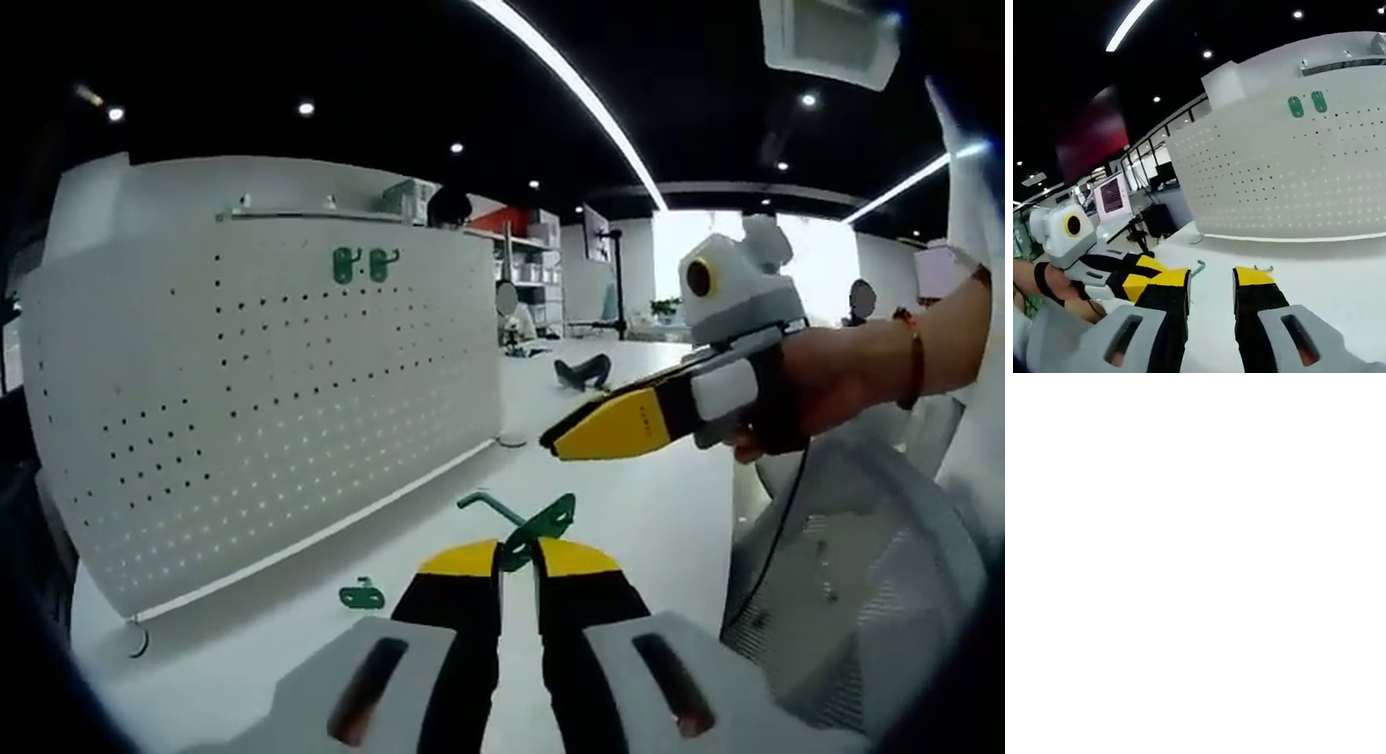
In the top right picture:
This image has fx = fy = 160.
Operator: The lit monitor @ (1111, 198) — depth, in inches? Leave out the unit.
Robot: 32.2
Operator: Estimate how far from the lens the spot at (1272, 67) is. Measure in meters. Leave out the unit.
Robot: 1.984
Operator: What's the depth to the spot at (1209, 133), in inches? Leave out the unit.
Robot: 16.5
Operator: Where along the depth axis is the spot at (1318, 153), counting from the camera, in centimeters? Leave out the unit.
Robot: 26.0
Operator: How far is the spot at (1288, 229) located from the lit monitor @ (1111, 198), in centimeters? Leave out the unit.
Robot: 84.4
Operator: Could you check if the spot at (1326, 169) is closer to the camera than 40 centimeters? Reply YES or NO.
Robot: YES.
